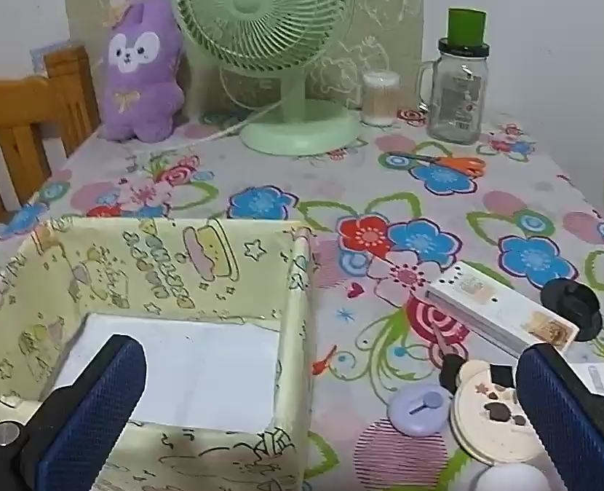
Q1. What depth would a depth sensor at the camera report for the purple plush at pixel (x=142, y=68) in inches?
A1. 23.4

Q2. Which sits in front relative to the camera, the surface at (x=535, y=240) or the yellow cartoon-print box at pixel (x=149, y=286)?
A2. yellow cartoon-print box at pixel (x=149, y=286)

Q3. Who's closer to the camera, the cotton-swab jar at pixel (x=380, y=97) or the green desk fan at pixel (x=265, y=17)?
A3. green desk fan

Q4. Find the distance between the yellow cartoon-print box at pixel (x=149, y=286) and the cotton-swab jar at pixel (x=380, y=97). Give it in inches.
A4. 18.3

